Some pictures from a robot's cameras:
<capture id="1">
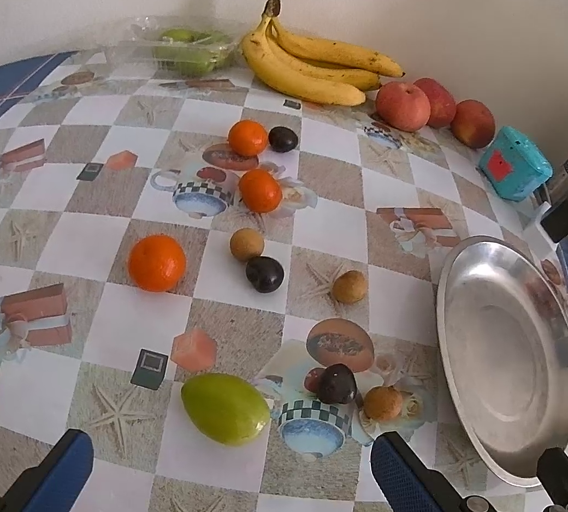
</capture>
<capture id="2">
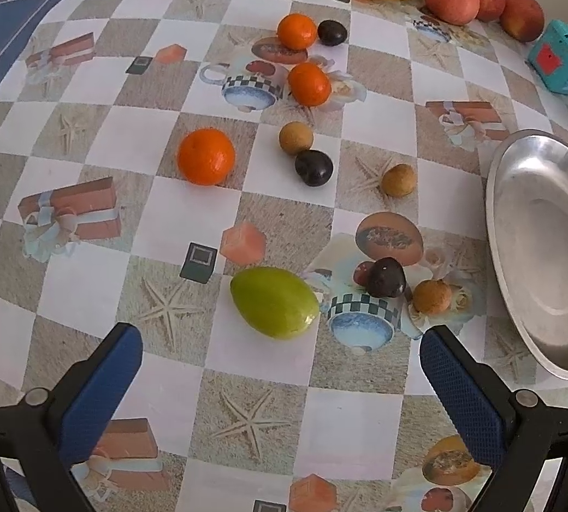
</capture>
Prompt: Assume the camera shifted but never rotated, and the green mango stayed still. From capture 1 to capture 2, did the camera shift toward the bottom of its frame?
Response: Yes

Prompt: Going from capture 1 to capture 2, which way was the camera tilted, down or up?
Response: Down

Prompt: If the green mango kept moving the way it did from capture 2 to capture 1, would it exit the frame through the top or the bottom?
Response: The bottom

